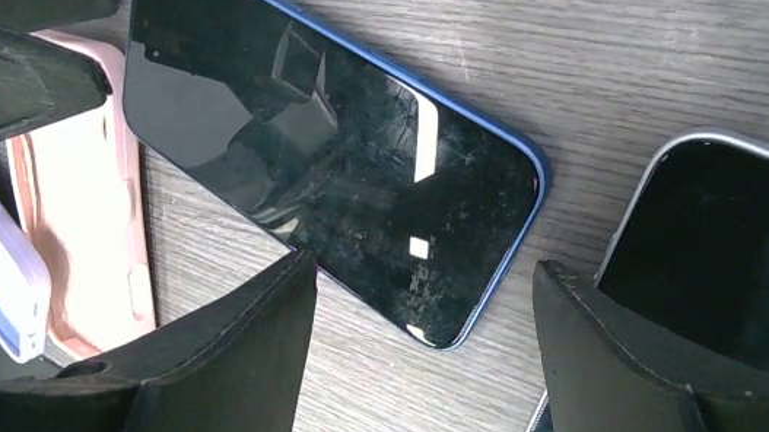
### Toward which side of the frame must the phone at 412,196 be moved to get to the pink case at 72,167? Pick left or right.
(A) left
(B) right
(A) left

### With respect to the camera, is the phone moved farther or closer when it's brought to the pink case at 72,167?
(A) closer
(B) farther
(B) farther

